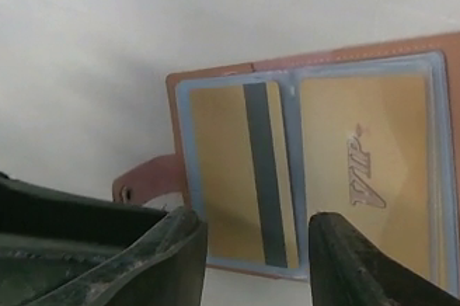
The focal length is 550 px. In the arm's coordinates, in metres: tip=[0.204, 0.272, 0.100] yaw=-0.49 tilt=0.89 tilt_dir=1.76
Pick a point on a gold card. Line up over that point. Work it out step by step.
Gold card: pixel (366, 127)
Going straight down, the gripper lands at: (388, 162)
Error right in the picture ≈ -0.010 m
Error up in the picture ≈ 0.013 m
Picture right, in the arm's axes = (cos(yaw), sin(yaw)) = (cos(-0.49), sin(-0.49)) = (0.882, -0.471)
Picture up, in the arm's axes = (-sin(yaw), cos(yaw)) = (0.471, 0.882)
Move = error right * picture right + error up * picture up = -0.010 * (0.882, -0.471) + 0.013 * (0.471, 0.882) = (-0.003, 0.016) m
Target = tip + move = (0.204, 0.272) + (-0.003, 0.016) = (0.201, 0.288) m
Length of the move = sqrt((-0.003)^2 + 0.016^2) = 0.016 m
Lined up before moving (within 0.02 m)? 0.016 < 0.02, so yes
